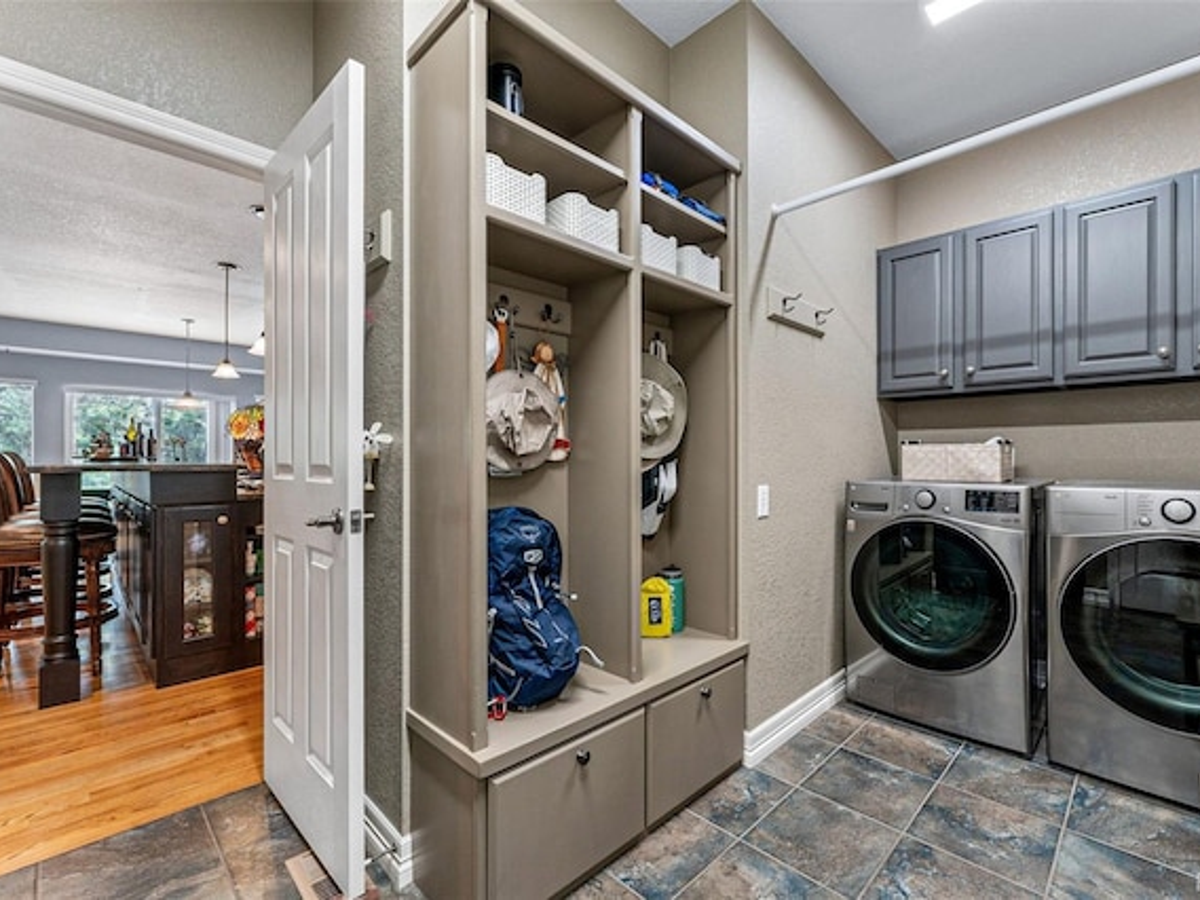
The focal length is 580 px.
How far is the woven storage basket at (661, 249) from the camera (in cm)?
187.7
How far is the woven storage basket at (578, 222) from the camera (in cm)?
162.9
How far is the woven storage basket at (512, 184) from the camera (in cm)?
148.8
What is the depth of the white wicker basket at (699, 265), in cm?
202.1
